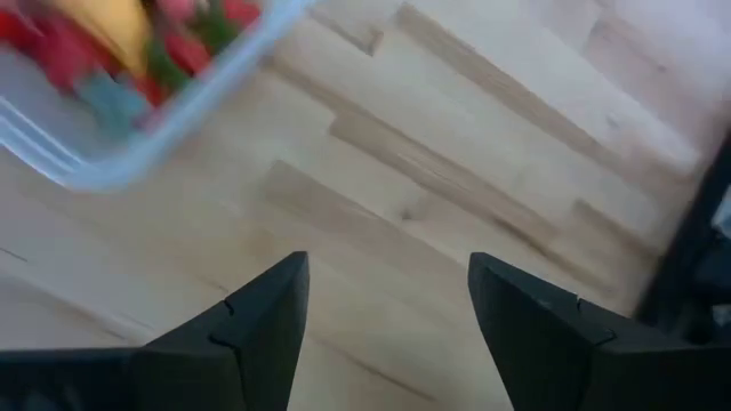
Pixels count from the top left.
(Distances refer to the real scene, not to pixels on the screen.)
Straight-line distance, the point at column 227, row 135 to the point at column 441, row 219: 14.9 cm.
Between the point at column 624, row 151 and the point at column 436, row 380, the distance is 22.4 cm.
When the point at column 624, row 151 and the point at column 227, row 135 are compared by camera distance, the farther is the point at column 624, row 151.
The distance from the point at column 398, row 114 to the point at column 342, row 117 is 3.7 cm.
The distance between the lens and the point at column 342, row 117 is 23.9 cm.
